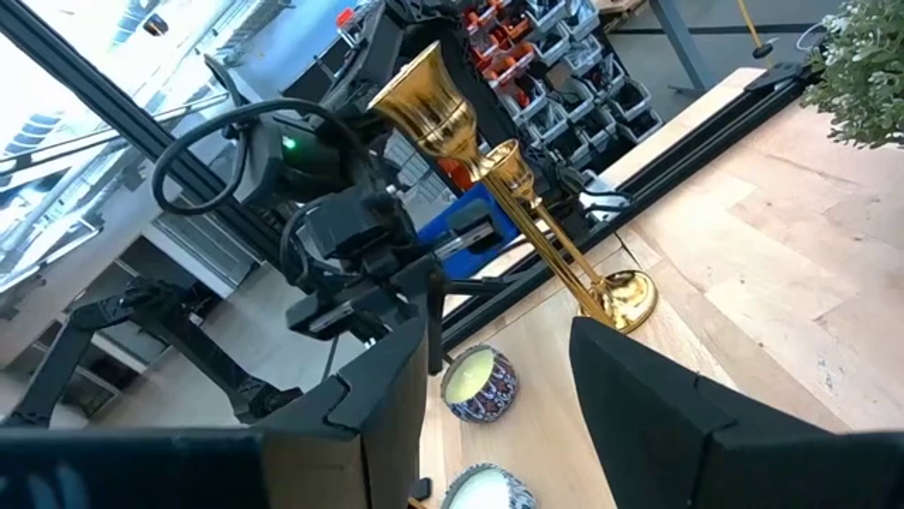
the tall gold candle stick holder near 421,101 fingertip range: 84 millimeters
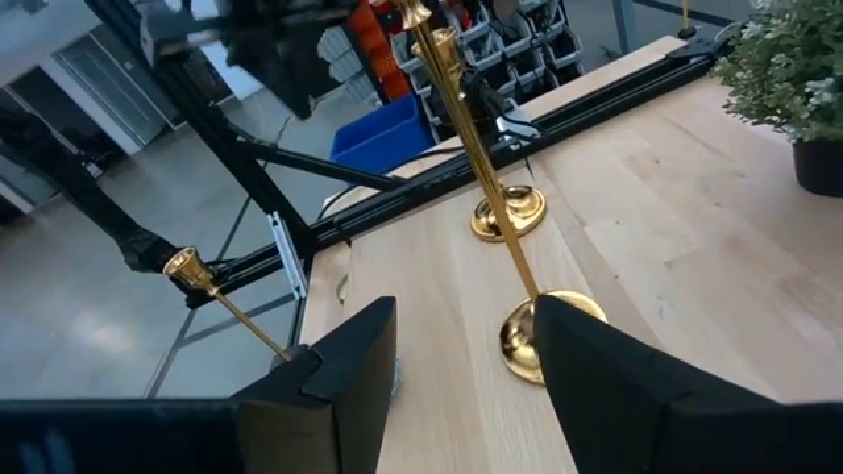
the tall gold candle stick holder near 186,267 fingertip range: 350 millimeters
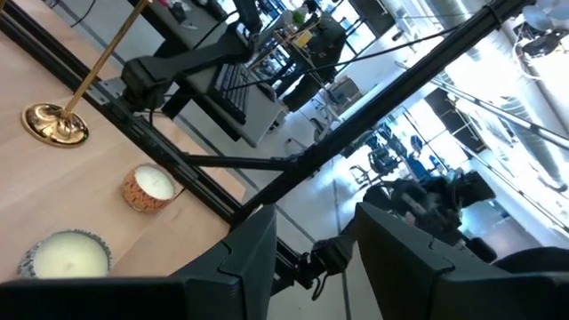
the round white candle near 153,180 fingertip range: 319 millimeters
